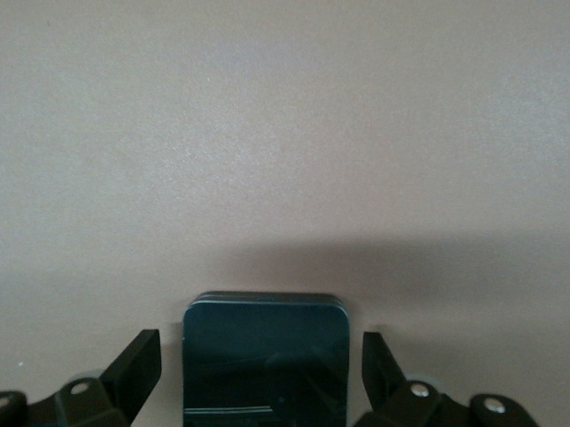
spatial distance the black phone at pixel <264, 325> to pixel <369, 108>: 10.8 cm
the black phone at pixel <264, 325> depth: 14.6 cm
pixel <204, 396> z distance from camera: 14.7 cm
